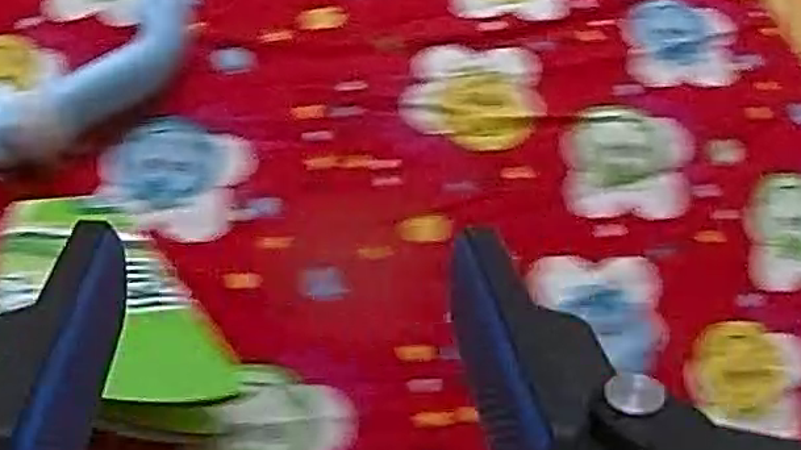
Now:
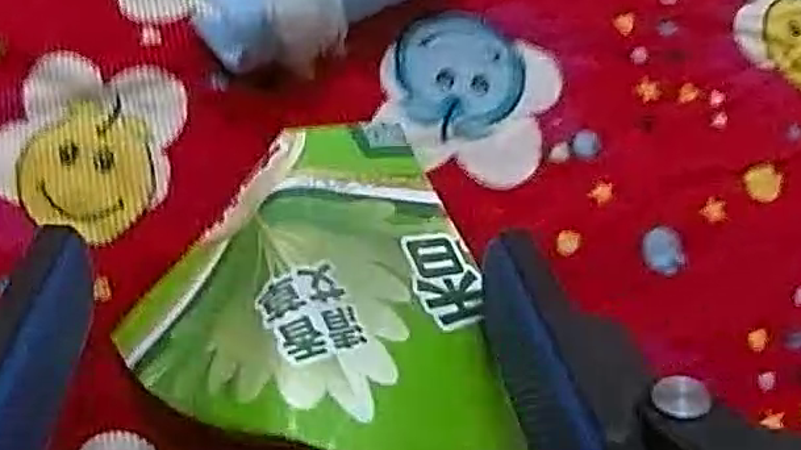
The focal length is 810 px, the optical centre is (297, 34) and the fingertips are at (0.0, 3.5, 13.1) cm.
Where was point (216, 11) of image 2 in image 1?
out of view
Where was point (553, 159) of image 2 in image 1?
[237, 219]
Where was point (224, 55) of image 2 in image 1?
out of view
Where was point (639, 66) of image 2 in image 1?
[321, 143]
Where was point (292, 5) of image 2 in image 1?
[31, 120]
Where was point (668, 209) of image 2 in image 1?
[333, 253]
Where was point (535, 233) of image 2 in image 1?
[215, 275]
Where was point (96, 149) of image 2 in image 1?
out of view
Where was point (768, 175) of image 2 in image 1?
[431, 221]
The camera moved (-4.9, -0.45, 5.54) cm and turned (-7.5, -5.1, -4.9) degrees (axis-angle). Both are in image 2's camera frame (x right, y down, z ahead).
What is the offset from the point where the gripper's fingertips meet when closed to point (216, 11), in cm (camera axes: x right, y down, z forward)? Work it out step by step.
Match in image 1: out of view, so can't triangulate
Estimated depth ~ 14.6 cm
Right of the camera = (x - centre x) * depth / focal length = (216 - 297) * 14.6 / 810 = -1.5 cm
Down from the camera = (y - centre y) * depth / focal length = (11 - 34) * 14.6 / 810 = -0.4 cm
From the fingertips = (right, down, depth) - fingertips = (-1.5, -0.4, 14.6) - (0.0, 3.5, 13.1) = (-1.5, -3.9, 1.5) cm
If I closed now, would that point be between the fingertips? no
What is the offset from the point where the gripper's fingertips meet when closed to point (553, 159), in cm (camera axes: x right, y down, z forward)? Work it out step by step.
Match in image 1: (237, 219)
Lens distortion: small
Corrected for the turn = (237, 219) rotated by (7.5, 5.1, 4.9) degrees = (299, 107)
Parallax in x = 299 - 553 = -254 px
Pixels from centre = 299 - 297 = 2 px
Depth = (focal length * move right - pixels from centre * move ahead) / parallax = (810 * (-4.9) - 2 * 5.54) / (-254) = (-3969 - 11.08) / (-254) = -3980.08 / (-254) = 15.7 cm
Right of the camera ~ 5.2 cm
Down from the camera ~ 2.5 cm
From the fingertips = (right, down, depth) - fingertips = (5.2, 2.5, 15.7) - (0.0, 3.5, 13.1) = (5.2, -1.0, 2.6) cm
If I closed now, would that point be between the fingertips? no
